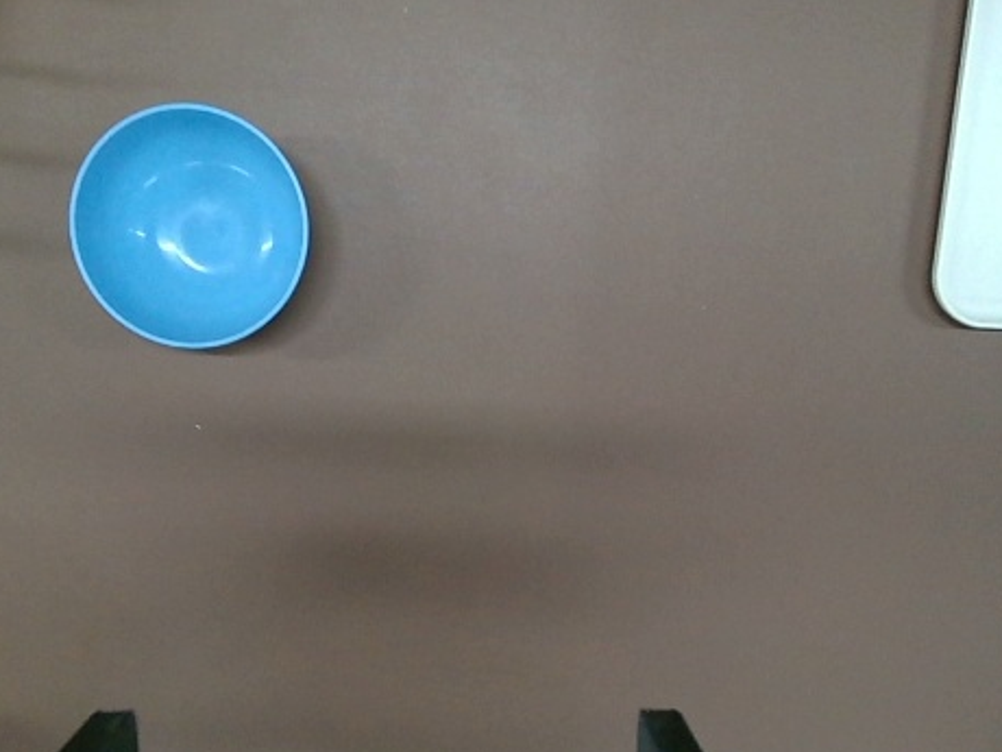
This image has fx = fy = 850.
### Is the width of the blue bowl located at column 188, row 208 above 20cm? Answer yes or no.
No.

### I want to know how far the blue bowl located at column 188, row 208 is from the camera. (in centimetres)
50.7cm.

